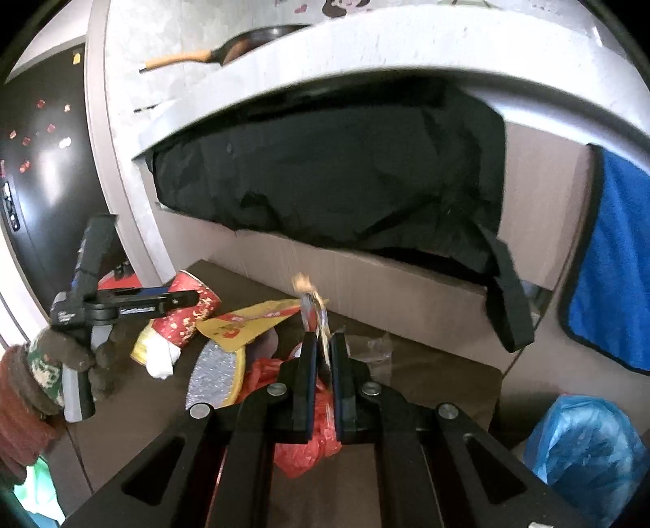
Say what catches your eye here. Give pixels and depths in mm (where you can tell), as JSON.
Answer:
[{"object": "black garment", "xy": [333, 179], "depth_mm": 222}, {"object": "cardboard box", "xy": [386, 284], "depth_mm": 265}, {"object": "crumpled red plastic bag", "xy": [298, 458], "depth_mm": 141}, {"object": "thin snack wrapper", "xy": [313, 309]}, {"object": "blue plastic bag", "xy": [585, 447]}, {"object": "round silver glitter disc", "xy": [215, 374], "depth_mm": 210}]

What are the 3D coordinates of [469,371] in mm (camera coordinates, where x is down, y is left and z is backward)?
(108, -163, -229)

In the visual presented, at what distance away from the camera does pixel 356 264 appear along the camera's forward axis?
0.276 meters

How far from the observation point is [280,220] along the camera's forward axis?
287 mm

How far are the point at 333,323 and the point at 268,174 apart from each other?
0.655 feet

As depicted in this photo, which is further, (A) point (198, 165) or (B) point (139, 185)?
(B) point (139, 185)

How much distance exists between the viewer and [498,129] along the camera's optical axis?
4.71 inches

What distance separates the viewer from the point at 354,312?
31.8 cm

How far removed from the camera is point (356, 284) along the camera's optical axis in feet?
0.958

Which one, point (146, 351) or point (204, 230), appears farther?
point (204, 230)

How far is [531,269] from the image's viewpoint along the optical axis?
0.155 meters

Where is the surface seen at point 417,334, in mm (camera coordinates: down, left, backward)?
(69, -109, -272)

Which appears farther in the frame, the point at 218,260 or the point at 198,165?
the point at 218,260

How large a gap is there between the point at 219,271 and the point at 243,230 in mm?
133

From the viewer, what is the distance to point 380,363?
0.259 meters

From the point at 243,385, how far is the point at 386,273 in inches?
6.98

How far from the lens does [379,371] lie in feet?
0.819

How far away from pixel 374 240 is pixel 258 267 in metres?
0.231
